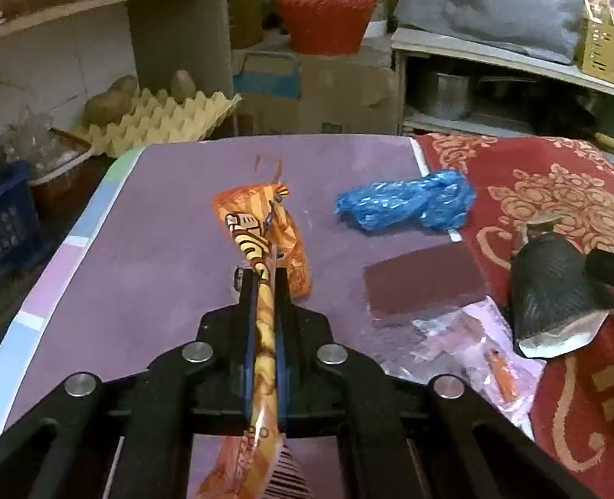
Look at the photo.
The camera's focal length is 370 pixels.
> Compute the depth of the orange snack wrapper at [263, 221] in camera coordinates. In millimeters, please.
138 mm
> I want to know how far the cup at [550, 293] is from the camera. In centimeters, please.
19.5 cm
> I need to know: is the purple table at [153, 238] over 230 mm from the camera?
yes
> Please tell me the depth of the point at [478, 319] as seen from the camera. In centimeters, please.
22.9 cm
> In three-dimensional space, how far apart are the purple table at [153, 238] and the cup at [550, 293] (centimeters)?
31.7 cm
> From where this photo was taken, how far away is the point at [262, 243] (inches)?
5.2 in
